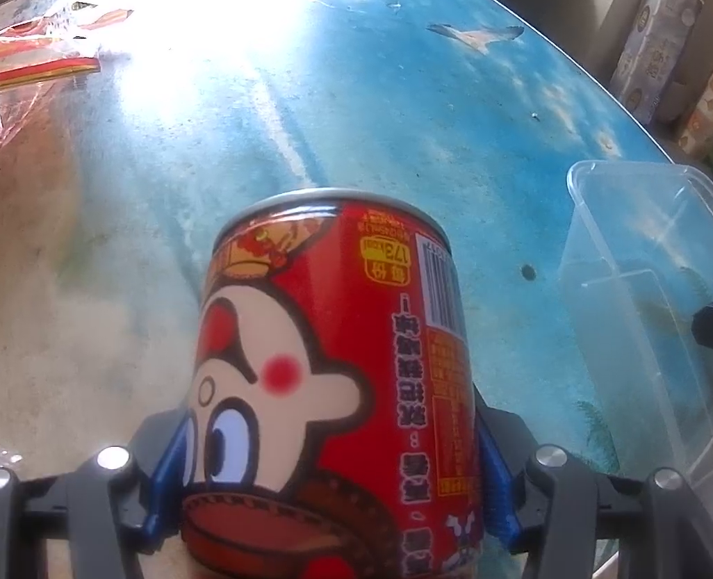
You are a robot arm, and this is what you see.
Give the depth of the point at (21, 287) relative to the camera. Report lengths in cm. Round it. Don't use digits. thirteen centimetres
Please report the distance between the lens and the point at (301, 231). Report lengths in cm. Round it. Don't use digits. eight centimetres
What's the camera's distance to the point at (101, 103)? Report lengths in cm. Round it. Don't use digits. eighteen centimetres
Need to know the nearer one: the point at (202, 80) or the point at (192, 240). the point at (192, 240)
